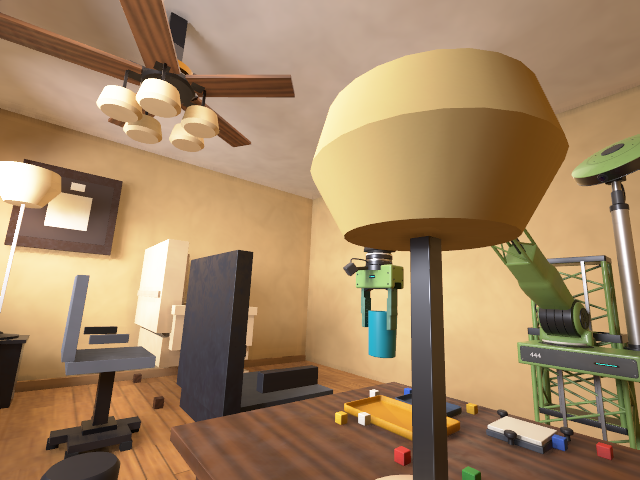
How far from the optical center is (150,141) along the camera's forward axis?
2.049m

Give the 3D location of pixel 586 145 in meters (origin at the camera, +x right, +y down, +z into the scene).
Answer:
(2.235, -0.792, 2.633)

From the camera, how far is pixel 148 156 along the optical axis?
3.941m

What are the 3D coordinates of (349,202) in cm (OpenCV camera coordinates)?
(3.5, -4.4, 37.0)

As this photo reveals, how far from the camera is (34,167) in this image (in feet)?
9.080

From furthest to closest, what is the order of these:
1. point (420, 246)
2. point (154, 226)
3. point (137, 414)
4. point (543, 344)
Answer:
point (154, 226), point (137, 414), point (543, 344), point (420, 246)

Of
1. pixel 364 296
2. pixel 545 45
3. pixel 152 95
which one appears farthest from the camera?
pixel 545 45

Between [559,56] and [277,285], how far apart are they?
13.440 feet

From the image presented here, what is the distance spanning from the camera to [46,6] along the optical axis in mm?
1974

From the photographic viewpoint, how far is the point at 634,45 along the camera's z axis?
2074mm

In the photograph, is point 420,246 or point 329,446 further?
point 329,446

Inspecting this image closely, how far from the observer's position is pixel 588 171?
1.314m

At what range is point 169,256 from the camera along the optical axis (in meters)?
2.842

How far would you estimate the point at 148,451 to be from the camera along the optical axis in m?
1.936

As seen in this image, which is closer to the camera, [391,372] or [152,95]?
[152,95]

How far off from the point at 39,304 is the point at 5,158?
1.484 meters

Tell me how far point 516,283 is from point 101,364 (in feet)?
10.794

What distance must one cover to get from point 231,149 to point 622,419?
12.622 ft

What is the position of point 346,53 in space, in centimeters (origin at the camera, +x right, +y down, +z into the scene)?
(19.0, -133.4, 224.6)

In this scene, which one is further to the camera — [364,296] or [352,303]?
[352,303]

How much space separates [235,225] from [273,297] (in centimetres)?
123.9

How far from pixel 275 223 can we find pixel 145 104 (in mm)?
3404

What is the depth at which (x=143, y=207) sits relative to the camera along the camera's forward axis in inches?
151.08
